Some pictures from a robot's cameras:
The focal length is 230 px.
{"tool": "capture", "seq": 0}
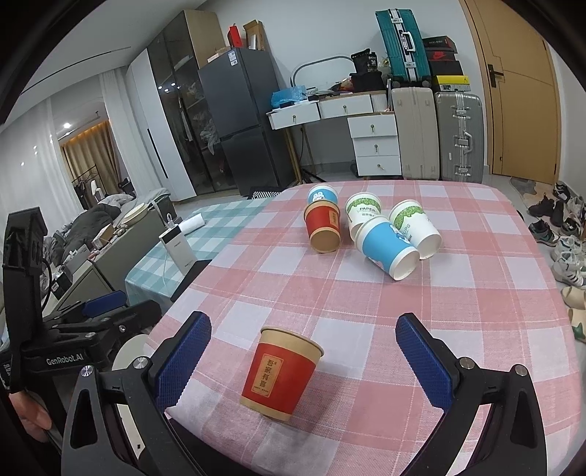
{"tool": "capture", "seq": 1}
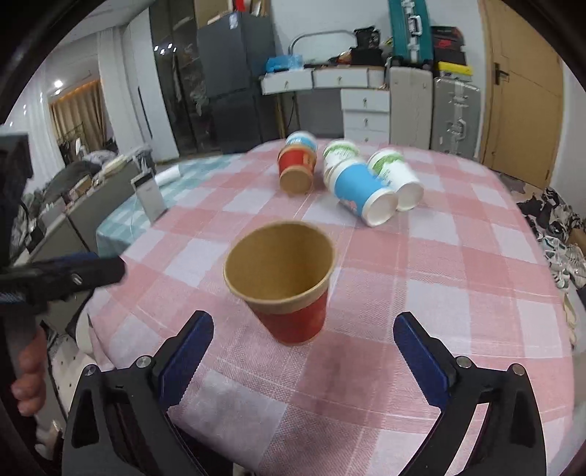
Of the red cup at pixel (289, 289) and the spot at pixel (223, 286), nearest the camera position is the red cup at pixel (289, 289).
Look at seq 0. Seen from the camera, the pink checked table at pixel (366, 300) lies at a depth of 30 centimeters.
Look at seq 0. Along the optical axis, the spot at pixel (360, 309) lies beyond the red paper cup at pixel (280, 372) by 11 centimeters.
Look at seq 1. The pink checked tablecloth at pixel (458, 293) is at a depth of 19 centimeters.
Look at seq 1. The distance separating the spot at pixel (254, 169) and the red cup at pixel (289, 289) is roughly 38 centimeters.
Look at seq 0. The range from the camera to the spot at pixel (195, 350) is 9 centimeters.
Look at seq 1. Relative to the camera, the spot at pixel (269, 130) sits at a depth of 179 centimeters.
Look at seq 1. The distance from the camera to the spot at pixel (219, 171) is 52 centimeters.
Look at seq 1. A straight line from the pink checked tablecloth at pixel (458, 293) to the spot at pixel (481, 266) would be 6 centimeters long.
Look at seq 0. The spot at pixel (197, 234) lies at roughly 86 centimeters from the camera.
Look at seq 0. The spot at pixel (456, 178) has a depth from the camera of 129 centimeters.
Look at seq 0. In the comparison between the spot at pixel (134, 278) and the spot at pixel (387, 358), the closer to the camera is the spot at pixel (387, 358).
